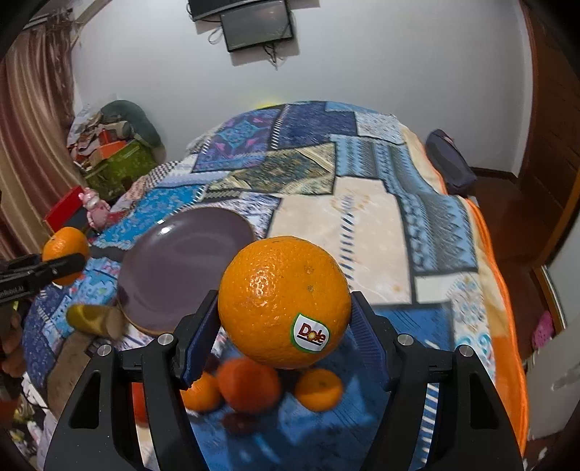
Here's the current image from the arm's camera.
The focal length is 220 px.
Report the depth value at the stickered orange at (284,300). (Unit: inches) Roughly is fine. It's 4 in away.
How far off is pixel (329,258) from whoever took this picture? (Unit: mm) The camera is 110 mm from pixel (329,258).
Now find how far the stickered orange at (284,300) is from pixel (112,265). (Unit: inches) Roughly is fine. It comes to 14 in.
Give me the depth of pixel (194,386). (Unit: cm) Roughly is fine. 13 cm from the camera.
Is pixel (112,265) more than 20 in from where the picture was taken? no
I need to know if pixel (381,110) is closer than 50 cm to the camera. no
